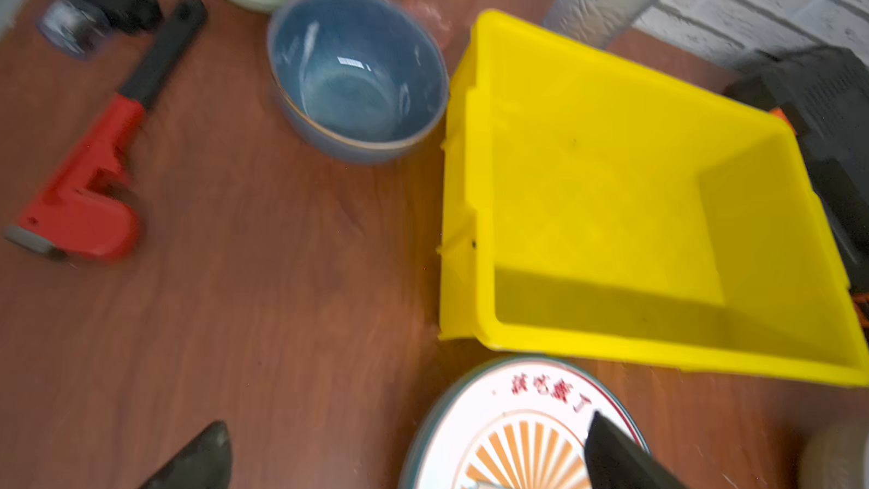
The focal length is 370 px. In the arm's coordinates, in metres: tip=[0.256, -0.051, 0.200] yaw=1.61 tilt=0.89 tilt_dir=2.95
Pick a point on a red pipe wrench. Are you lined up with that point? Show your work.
Red pipe wrench: pixel (93, 170)
Spot straight below the gripper: (335, 407)
Gap right in the picture ≈ -0.172 m
Gap up in the picture ≈ 0.140 m
Picture right, in the arm's axes = (cos(yaw), sin(yaw)) = (cos(1.61), sin(1.61)) = (-0.039, 0.999)
Picture up, in the arm's axes = (-sin(yaw), cos(yaw)) = (-0.999, -0.039)
Move = gap right × picture right + gap up × picture up = -0.172 × (-0.039, 0.999) + 0.140 × (-0.999, -0.039) = (-0.133, -0.177) m
Target = tip + move = (0.256, -0.051) + (-0.133, -0.177) = (0.123, -0.228) m
Distance to move = √((-0.133)² + (-0.177)²) = 0.221 m
Lined up (within 0.02 m)? 0.221 ≥ 0.02, so no
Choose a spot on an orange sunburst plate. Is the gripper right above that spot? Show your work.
Orange sunburst plate: pixel (508, 457)
Spot straight below the gripper: (335, 407)
Gap right in the picture ≈ 0.126 m
Gap up in the picture ≈ -0.033 m
Picture right, in the arm's axes = (cos(yaw), sin(yaw)) = (cos(1.61), sin(1.61)) = (-0.039, 0.999)
Picture up, in the arm's axes = (-sin(yaw), cos(yaw)) = (-0.999, -0.039)
Move = gap right × picture right + gap up × picture up = 0.126 × (-0.039, 0.999) + (-0.033) × (-0.999, -0.039) = (0.028, 0.127) m
Target = tip + move = (0.256, -0.051) + (0.028, 0.127) = (0.284, 0.076) m
Distance to move = √(0.028² + 0.127²) = 0.130 m
Lined up (within 0.02 m)? 0.130 ≥ 0.02, so no
